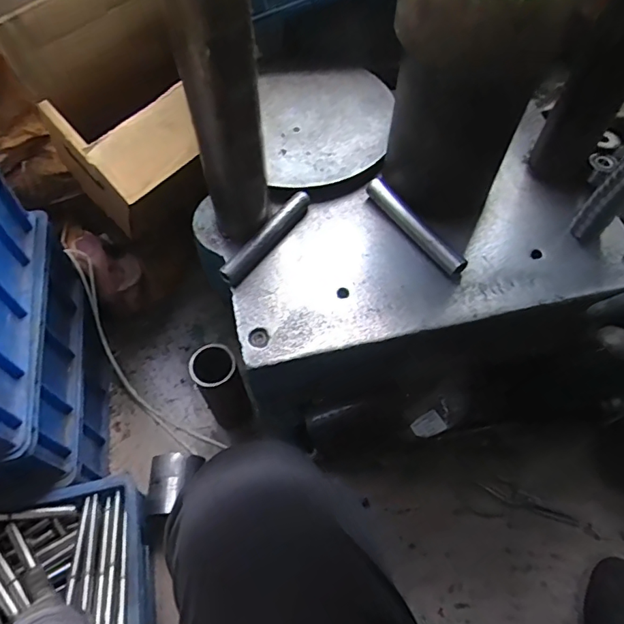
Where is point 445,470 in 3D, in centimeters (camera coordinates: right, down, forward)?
(23.3, 27.7, 86.3)

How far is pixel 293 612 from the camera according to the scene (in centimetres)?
36.8

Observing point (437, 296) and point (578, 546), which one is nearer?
point (437, 296)

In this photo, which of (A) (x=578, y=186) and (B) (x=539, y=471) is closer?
(A) (x=578, y=186)

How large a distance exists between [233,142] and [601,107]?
41.0 centimetres

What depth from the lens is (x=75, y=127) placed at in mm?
680

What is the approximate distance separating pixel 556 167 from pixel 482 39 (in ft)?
0.89

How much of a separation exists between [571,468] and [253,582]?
2.346ft

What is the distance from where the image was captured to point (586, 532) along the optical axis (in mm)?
835

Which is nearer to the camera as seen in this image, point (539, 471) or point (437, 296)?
point (437, 296)

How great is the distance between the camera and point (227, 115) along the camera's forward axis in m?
0.42

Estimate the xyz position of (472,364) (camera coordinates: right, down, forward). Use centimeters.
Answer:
(27.3, 8.9, 83.6)

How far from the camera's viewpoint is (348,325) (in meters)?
0.50

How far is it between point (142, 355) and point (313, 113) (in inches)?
23.85

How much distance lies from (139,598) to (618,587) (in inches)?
27.12

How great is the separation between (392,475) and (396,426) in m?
0.09

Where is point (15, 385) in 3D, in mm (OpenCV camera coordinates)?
(-383, 95, 628)

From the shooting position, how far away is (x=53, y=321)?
2.512 ft

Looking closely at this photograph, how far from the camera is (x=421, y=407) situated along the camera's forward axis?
2.766ft

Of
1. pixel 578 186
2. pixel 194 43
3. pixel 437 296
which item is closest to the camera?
pixel 194 43

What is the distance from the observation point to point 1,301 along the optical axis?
0.64 m

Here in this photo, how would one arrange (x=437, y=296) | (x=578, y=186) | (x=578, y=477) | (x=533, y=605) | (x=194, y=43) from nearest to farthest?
(x=194, y=43) → (x=437, y=296) → (x=578, y=186) → (x=533, y=605) → (x=578, y=477)

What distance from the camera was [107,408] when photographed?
0.94 m
